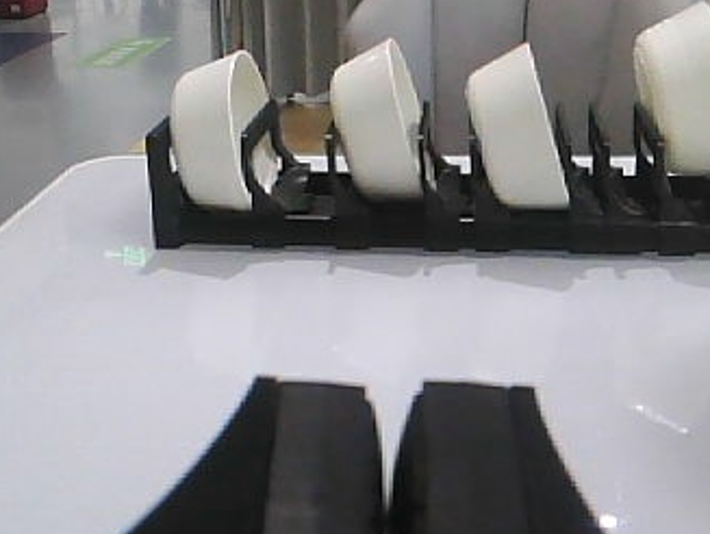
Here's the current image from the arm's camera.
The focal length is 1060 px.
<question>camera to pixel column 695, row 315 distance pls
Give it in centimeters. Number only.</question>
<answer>61.4</answer>
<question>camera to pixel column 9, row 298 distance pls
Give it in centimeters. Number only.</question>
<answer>66.2</answer>
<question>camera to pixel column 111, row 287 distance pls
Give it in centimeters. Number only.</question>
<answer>67.6</answer>
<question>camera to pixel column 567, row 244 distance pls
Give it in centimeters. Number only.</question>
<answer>69.9</answer>
